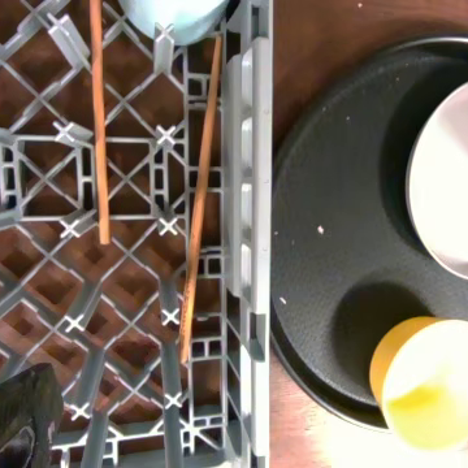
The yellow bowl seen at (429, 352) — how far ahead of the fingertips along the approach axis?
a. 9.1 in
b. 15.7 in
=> a
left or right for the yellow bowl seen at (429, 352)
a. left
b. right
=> b
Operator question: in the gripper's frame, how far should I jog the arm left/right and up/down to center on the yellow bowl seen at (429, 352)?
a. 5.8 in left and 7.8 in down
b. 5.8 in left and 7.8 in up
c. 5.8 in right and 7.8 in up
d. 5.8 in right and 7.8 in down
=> d
